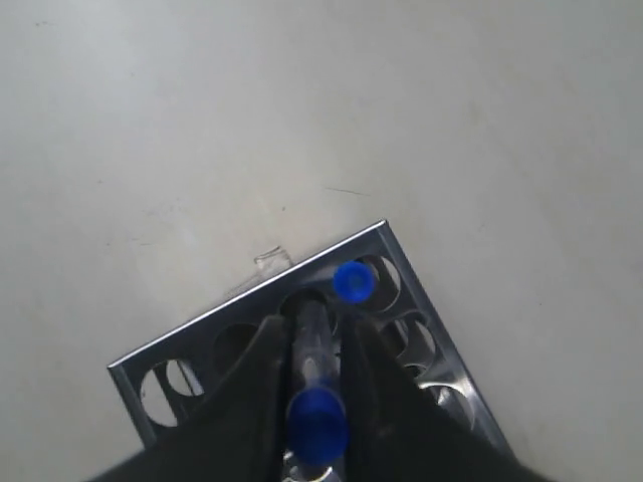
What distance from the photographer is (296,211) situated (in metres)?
0.267

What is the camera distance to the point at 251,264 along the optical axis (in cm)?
26.1

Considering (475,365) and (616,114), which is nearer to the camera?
(475,365)

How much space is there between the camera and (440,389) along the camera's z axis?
17.6cm

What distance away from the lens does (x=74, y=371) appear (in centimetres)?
24.7

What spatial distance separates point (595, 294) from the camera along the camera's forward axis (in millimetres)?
272

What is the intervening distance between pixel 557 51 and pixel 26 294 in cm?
31.8

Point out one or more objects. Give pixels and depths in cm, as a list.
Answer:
- blue-capped tube (316, 428): 9.5 cm

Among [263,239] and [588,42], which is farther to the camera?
[588,42]

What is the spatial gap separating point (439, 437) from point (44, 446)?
24.0 cm

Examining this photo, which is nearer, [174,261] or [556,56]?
[174,261]

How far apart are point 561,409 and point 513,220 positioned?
0.334 ft

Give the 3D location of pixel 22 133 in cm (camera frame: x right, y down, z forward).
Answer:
(-15.6, -4.6, 26.3)

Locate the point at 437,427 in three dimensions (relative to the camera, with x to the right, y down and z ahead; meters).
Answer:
(0.017, 0.030, 0.073)

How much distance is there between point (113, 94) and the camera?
269 millimetres

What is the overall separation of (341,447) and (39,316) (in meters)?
0.211

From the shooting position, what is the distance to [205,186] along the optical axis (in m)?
0.265

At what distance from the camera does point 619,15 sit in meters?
0.297
